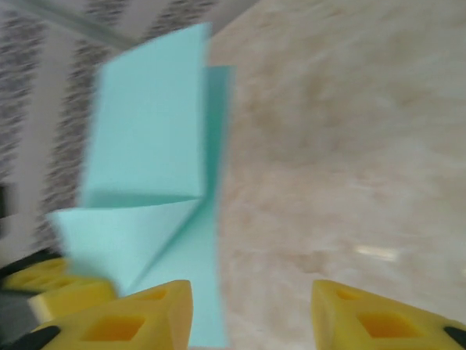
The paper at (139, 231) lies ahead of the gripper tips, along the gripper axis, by 6.5 cm.
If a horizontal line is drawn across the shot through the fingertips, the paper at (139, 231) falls above it.
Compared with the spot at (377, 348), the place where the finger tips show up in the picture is higher.
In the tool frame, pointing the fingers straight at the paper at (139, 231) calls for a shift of 5.9 cm to the left and 2.3 cm down.
